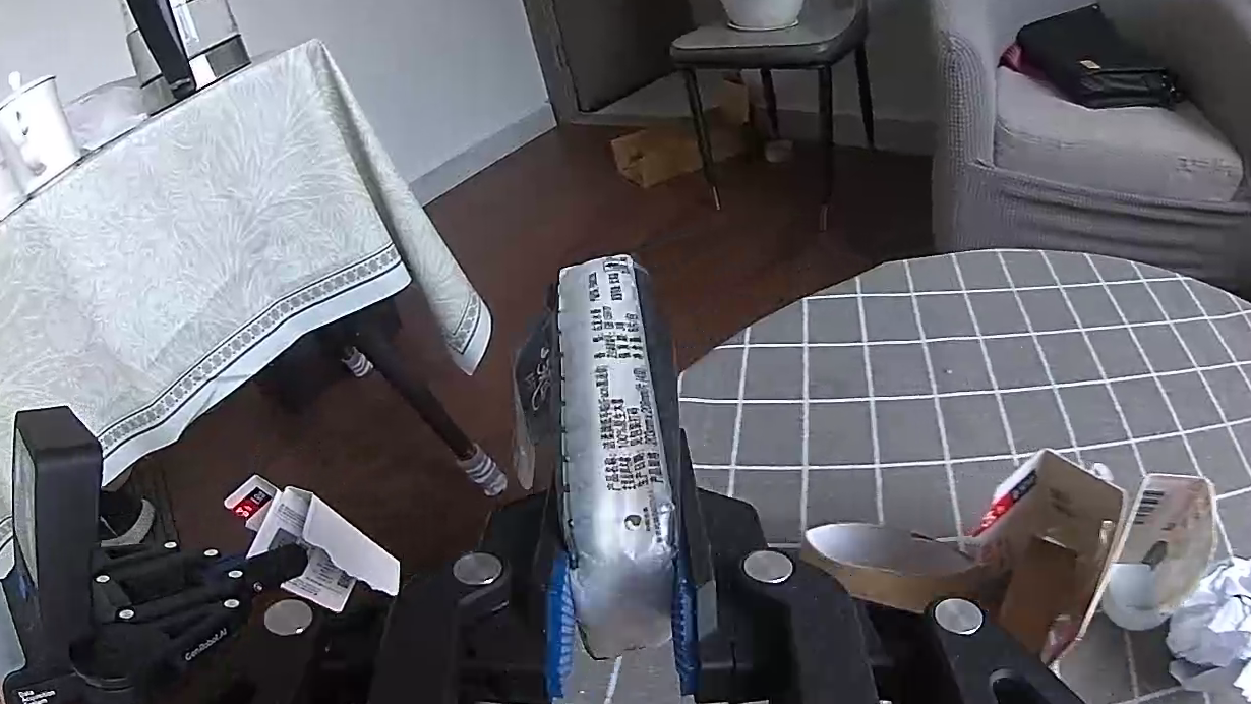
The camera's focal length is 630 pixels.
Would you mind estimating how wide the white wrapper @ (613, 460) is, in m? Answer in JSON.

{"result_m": 0.016}

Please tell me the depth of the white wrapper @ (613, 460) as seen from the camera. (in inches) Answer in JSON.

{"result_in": 3.7}

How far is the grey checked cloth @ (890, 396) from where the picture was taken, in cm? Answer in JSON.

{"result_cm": 27.8}

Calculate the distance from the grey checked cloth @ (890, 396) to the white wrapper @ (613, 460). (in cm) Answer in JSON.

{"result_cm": 22.8}

